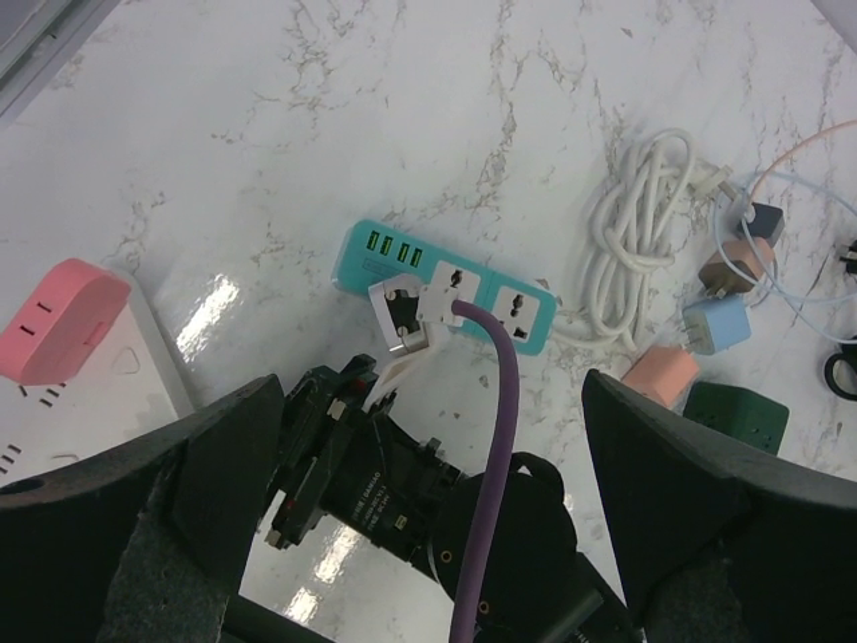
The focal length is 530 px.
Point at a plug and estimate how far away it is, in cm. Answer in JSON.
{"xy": [60, 323], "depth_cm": 24.7}
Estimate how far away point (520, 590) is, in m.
0.194
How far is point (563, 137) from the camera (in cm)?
42.4
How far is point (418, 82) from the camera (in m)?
0.388
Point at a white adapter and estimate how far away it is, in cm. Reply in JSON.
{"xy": [409, 308], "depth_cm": 26.9}
